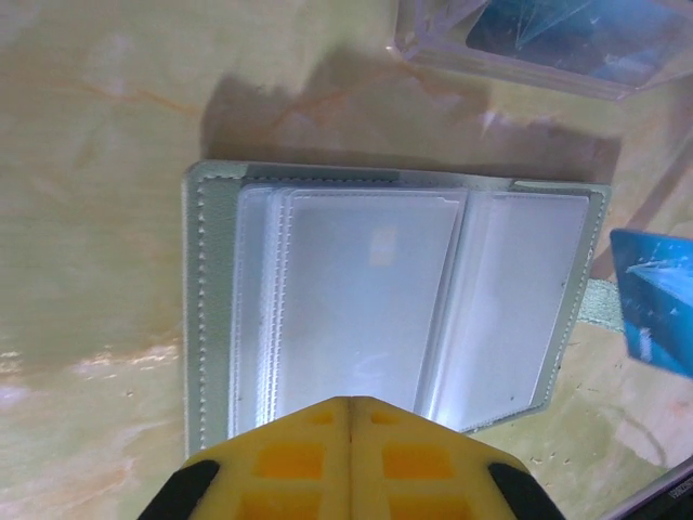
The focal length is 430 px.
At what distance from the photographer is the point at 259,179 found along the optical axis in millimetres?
99

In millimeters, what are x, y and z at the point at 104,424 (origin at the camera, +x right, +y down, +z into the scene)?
(-60, 41, 105)

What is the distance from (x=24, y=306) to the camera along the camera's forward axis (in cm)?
8.9

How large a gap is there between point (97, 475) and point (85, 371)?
3.1 centimetres

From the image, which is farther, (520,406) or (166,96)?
(520,406)

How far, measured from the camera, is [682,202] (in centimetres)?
21.2

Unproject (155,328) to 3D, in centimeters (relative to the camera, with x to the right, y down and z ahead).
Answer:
(-4.7, 1.7, 10.4)

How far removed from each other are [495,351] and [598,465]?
0.180m

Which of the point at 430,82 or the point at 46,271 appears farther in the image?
the point at 430,82

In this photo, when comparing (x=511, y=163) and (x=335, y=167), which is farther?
(x=511, y=163)

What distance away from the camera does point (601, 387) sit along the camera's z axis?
23.6 centimetres

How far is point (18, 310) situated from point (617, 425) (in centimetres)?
31.1

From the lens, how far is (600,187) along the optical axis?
0.162 metres

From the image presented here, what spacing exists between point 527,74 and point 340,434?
12.4 cm

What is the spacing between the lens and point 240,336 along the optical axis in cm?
10.7

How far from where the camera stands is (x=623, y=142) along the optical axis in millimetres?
171

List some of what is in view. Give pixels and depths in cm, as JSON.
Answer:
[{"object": "card holder", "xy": [206, 313], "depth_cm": 10.5}]

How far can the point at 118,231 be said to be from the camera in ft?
0.304
